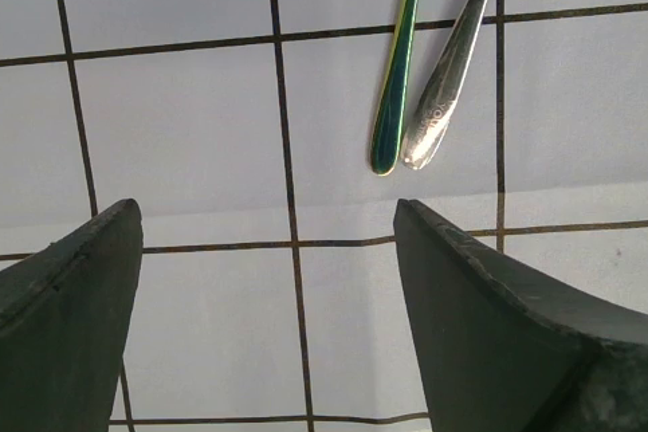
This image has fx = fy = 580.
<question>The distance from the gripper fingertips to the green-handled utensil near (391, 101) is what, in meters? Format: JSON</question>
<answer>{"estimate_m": 0.091}</answer>
